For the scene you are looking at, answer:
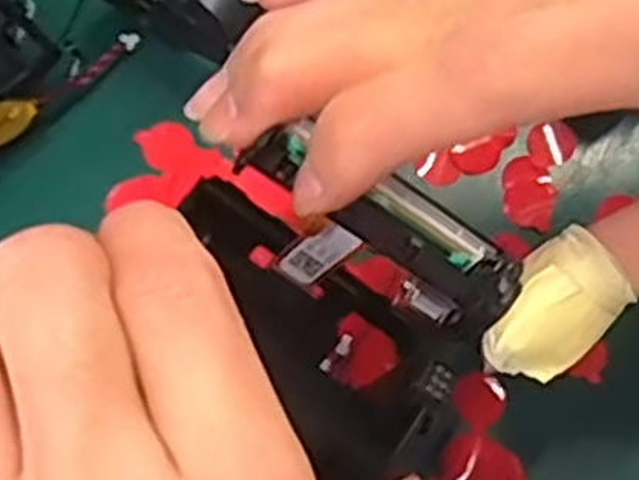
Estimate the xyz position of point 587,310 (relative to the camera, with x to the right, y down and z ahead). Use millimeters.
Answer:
(59, 16, 207)

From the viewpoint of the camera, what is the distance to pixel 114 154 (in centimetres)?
31.0

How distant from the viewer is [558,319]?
0.683 feet

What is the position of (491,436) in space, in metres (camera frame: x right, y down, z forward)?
(0.050, 0.057, 0.275)

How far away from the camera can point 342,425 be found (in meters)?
0.23

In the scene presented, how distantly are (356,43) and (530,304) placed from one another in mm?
70

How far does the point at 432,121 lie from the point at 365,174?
0.65 inches

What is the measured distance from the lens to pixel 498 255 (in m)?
0.21

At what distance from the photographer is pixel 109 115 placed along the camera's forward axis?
0.32m

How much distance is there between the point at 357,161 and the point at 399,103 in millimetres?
14

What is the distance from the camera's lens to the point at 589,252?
20.5 cm

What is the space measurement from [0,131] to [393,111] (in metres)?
0.17

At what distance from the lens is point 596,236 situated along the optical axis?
0.675ft

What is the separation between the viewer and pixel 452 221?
0.21m

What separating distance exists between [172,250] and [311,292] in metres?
0.07

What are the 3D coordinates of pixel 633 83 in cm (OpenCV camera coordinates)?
(5.5, -2.7, 16.0)

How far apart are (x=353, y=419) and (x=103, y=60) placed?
0.494ft

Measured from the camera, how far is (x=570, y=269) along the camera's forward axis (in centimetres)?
20.5

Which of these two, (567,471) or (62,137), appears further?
(62,137)
